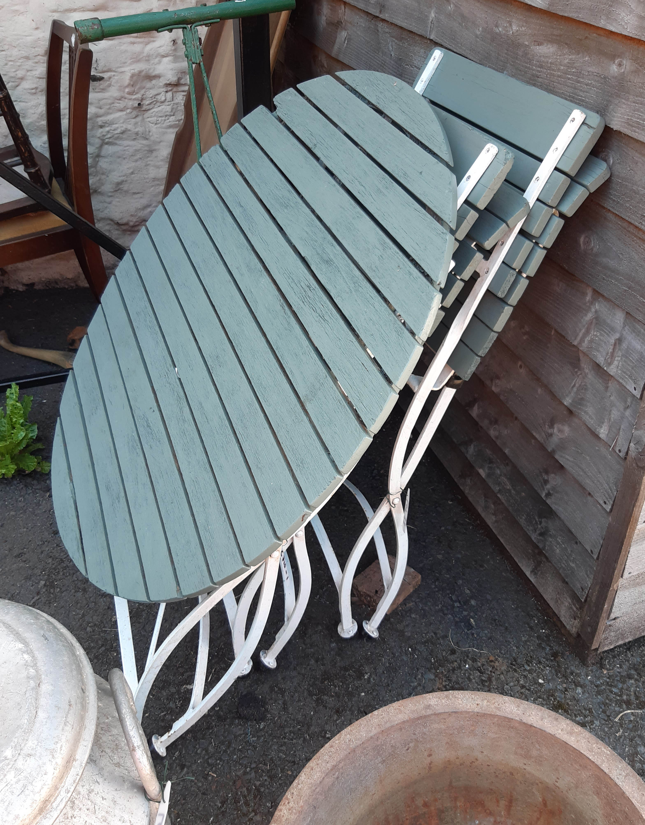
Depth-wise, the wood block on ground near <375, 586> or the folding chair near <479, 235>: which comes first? the folding chair
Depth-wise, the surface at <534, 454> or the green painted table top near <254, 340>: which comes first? the green painted table top near <254, 340>
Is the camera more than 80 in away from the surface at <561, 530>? no
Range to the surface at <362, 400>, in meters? approximately 1.117 m
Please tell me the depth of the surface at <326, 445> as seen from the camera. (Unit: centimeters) approximately 112.9 cm
